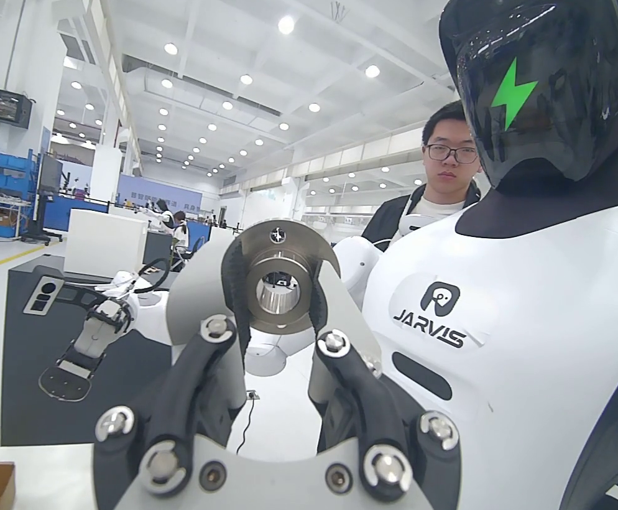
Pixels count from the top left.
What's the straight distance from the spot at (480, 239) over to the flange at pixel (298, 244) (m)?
0.24 m or so.
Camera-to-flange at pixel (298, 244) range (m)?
It's about 0.13 m away.
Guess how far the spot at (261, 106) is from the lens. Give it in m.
Depth: 7.25 m.
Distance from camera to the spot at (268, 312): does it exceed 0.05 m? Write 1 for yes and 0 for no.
1
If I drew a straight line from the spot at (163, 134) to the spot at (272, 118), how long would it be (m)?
Somewhere around 2.78 m.
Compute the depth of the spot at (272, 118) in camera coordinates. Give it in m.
Maybe 7.61 m.
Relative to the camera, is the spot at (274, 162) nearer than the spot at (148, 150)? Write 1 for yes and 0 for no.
0
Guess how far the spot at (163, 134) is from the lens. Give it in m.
Maybe 7.18 m.
